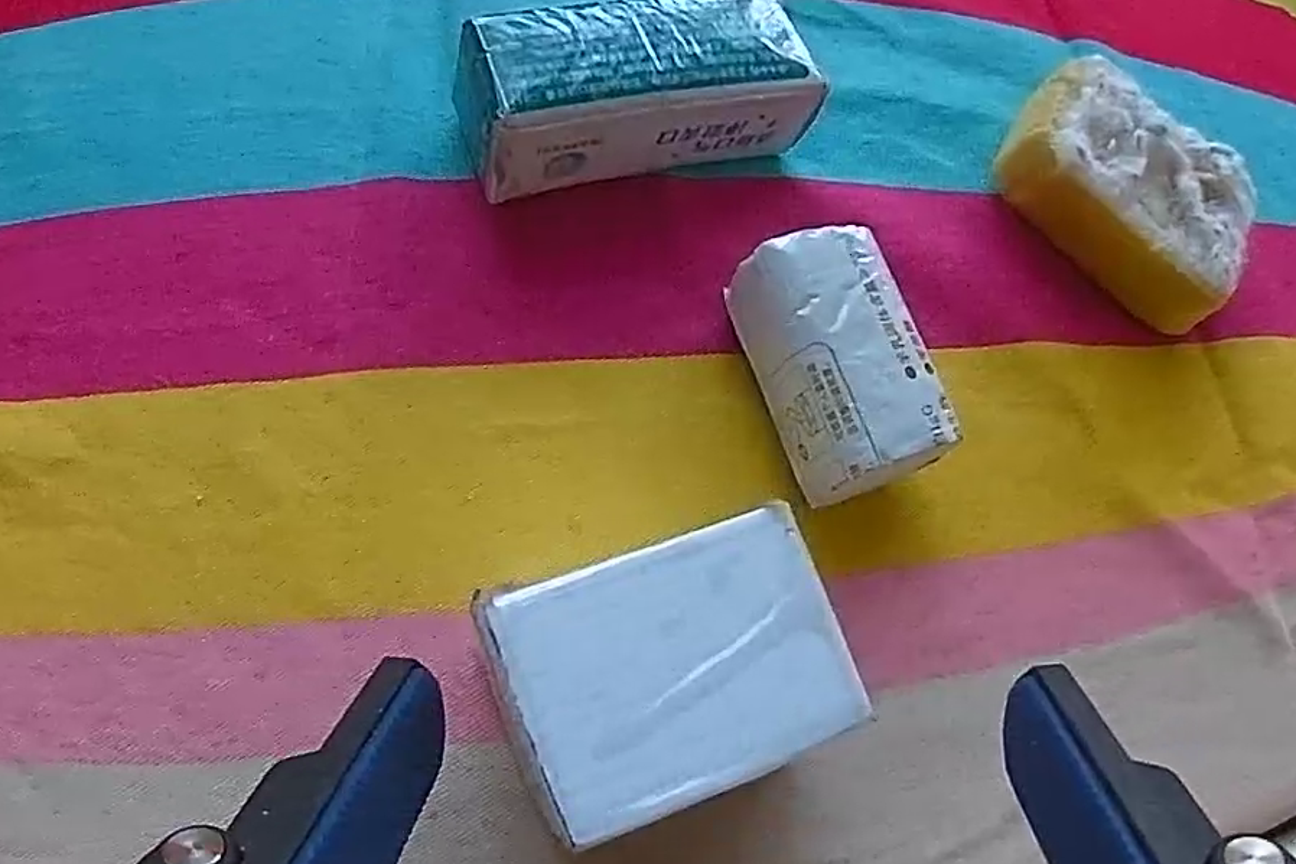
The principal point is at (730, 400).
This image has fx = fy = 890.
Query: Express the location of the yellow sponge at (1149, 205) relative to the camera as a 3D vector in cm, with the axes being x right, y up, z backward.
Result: [9.9, 5.2, -18.4]
